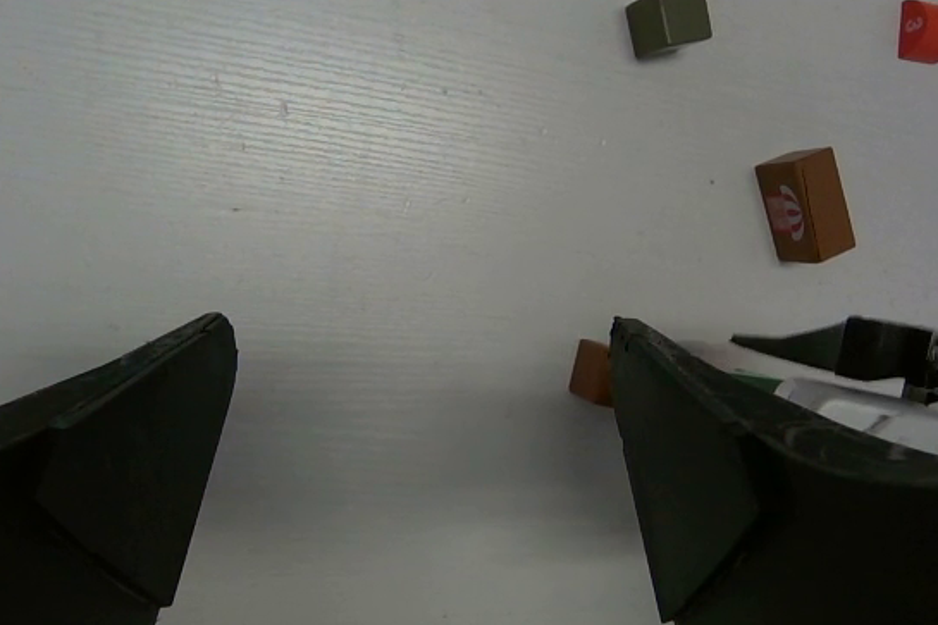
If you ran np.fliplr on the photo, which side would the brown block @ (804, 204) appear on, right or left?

left

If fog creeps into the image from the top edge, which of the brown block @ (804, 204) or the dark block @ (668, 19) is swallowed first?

the dark block

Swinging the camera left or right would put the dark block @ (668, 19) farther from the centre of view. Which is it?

left

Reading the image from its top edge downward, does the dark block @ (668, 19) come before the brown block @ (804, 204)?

yes

